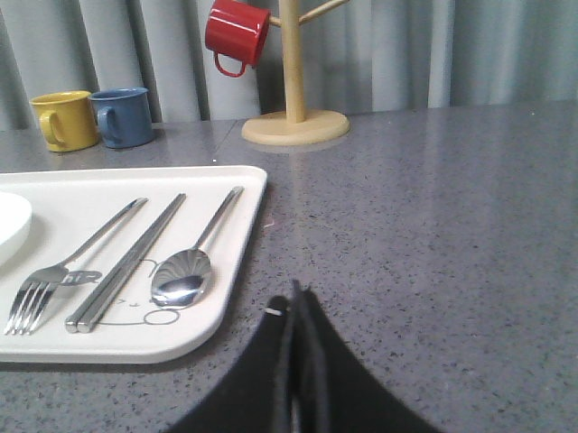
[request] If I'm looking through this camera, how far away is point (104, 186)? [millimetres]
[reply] 462 millimetres
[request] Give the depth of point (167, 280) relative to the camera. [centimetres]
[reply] 28.1 centimetres
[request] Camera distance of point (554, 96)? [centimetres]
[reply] 67.1 centimetres
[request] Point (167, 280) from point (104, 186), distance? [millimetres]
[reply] 224 millimetres
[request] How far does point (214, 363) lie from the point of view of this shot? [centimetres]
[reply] 22.5 centimetres
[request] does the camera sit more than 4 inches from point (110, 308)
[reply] yes
